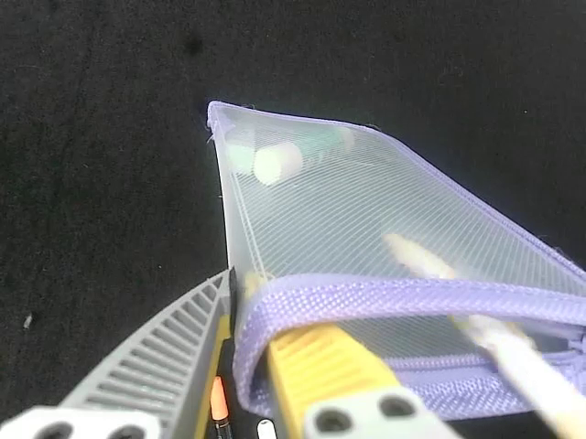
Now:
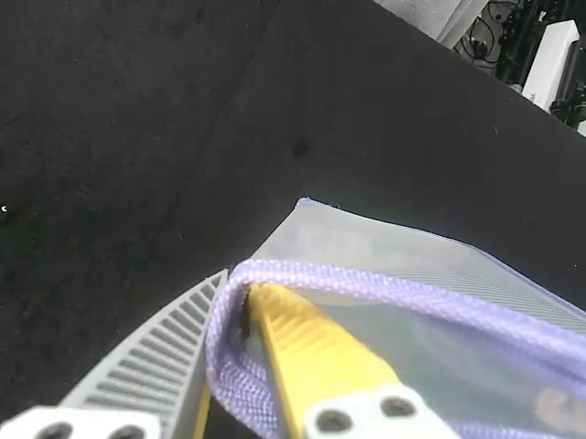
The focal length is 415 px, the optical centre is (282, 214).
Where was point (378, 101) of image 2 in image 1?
out of view
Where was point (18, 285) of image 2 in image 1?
out of view
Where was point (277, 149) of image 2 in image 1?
[162, 52]
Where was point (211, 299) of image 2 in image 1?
on the gripper
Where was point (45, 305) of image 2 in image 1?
out of view
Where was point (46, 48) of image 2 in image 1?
out of view
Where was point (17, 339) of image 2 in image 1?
out of view
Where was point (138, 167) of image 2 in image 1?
[21, 101]
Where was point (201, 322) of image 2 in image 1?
on the gripper
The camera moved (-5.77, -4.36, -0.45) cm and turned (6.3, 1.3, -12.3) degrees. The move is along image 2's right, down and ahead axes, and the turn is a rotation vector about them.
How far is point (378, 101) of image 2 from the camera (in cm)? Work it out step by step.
In image 1: out of view, so can't triangulate
Depth ≈ 28.7 cm
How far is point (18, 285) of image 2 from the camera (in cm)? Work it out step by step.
In image 1: out of view, so can't triangulate
Depth ≈ 24.4 cm
